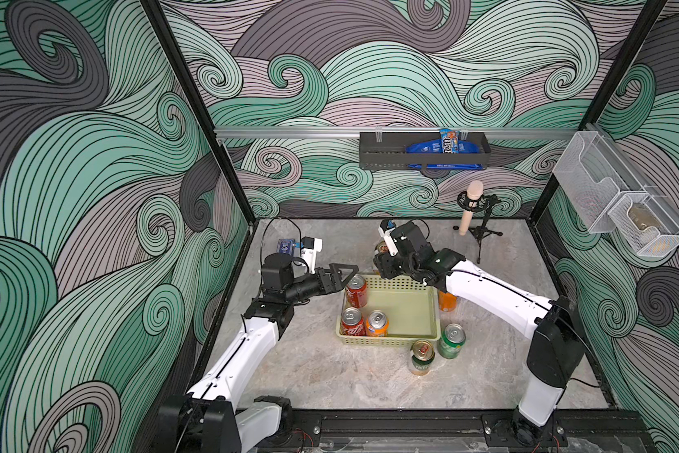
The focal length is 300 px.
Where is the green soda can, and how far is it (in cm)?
(451, 344), 78.5 cm
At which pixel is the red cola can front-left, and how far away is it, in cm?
(352, 318), 83.0 cm
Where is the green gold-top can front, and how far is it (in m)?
(423, 351), 0.770 m
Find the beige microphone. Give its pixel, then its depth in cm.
(476, 188), 91.7 cm
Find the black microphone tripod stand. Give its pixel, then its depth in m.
(481, 208), 0.949 m
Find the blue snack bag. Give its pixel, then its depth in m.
(467, 146), 0.939 m
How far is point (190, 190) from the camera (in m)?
0.89
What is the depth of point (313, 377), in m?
0.84
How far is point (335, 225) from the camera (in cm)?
122.0
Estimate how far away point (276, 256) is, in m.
0.65
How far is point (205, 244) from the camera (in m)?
0.96
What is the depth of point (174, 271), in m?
0.81
